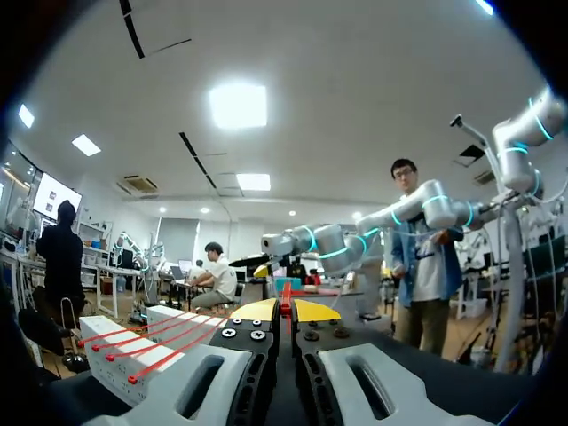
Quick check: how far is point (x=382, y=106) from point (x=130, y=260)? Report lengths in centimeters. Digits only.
542.6
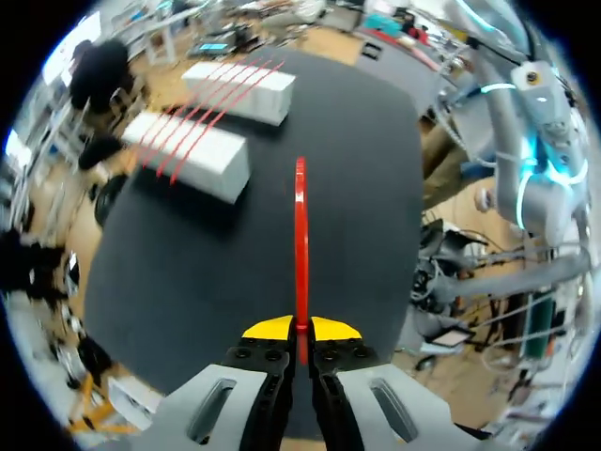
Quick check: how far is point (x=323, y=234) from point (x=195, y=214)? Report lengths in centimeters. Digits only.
24.1
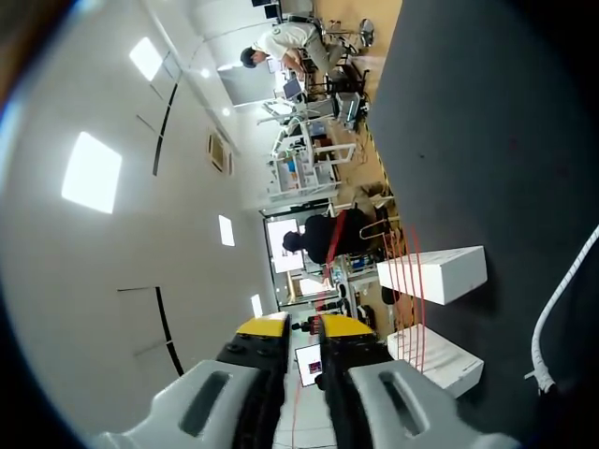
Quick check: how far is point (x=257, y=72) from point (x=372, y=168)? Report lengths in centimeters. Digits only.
435.2
